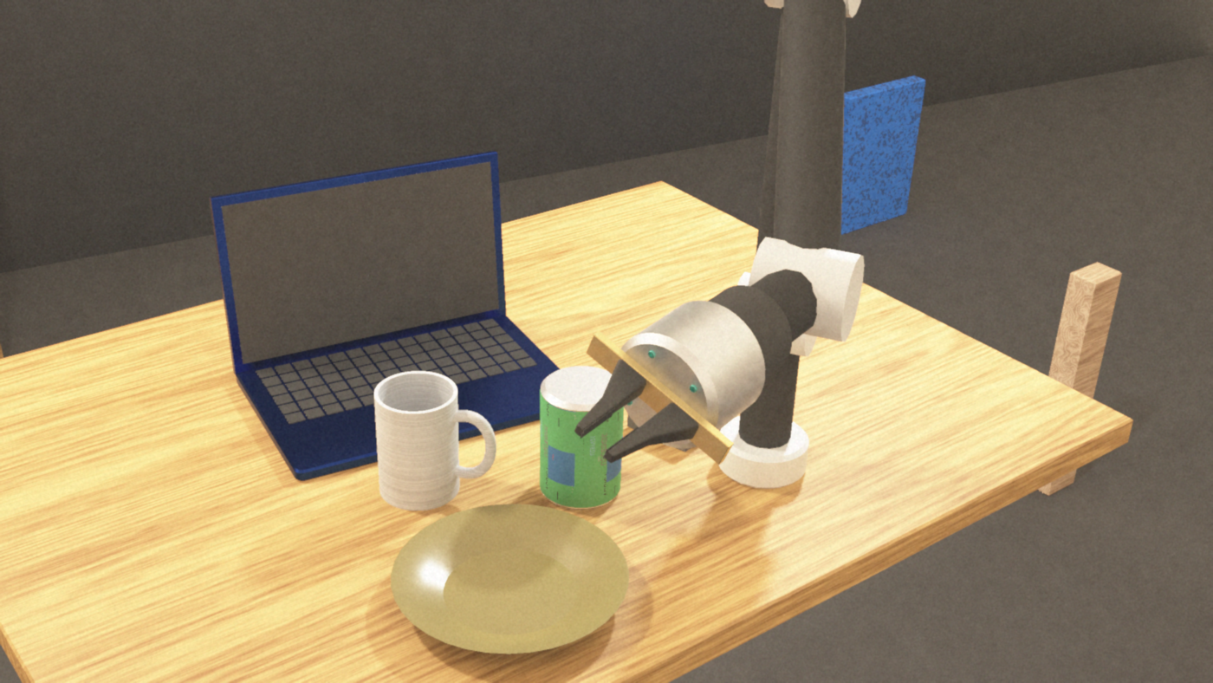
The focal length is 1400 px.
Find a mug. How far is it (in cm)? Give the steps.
Location: (423, 440)
Opposite edges: (432, 372), (440, 506)
Size in the image = √((440 − 432)² + (506 − 372)²) = 134 px
Real size ≈ 11.9 cm
Distance from the camera = focal length × real size / size in the image = 1400 × 11.9 / 134 = 124.3 cm
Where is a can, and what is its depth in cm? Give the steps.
Location: (569, 455)
Opposite edges: (581, 366), (581, 509)
Size in the image = 509 − 366 = 143 px
Real size ≈ 12.6 cm
Distance from the camera = focal length × real size / size in the image = 1400 × 12.6 / 143 = 123.4 cm
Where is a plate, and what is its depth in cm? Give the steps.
Location: (509, 578)
Opposite edges: (391, 578), (628, 578)
Size in the image = 628 − 391 = 237 px
Real size ≈ 19.1 cm
Distance from the camera = focal length × real size / size in the image = 1400 × 19.1 / 237 = 112.8 cm
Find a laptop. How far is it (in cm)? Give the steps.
Location: (371, 303)
Opposite edges: (230, 346), (503, 275)
Size in the image = √((503 − 230)² + (346 − 275)²) = 282 px
Real size ≈ 30.1 cm
Distance from the camera = focal length × real size / size in the image = 1400 × 30.1 / 282 = 149.4 cm
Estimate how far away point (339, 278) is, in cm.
143.3
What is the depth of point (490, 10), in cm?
379.8
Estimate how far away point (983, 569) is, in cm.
252.9
